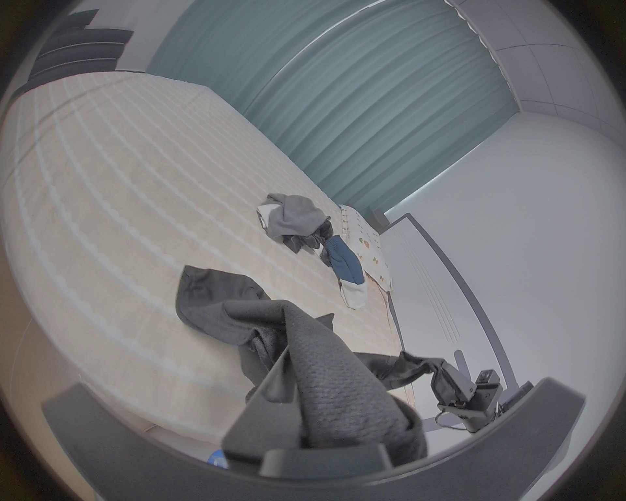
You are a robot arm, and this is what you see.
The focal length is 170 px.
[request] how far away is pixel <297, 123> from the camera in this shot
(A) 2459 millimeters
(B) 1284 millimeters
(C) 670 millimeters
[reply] B
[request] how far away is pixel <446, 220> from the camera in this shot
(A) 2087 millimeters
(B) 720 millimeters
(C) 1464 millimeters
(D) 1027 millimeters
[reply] D
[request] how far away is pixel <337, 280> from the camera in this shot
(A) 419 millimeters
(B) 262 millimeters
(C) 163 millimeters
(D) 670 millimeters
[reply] D
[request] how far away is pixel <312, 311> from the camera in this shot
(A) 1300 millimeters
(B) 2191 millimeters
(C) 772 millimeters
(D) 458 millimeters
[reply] D
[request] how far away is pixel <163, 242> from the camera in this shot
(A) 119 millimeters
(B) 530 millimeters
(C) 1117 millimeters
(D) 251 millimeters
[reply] D
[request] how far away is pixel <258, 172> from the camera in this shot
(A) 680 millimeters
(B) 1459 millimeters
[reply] A
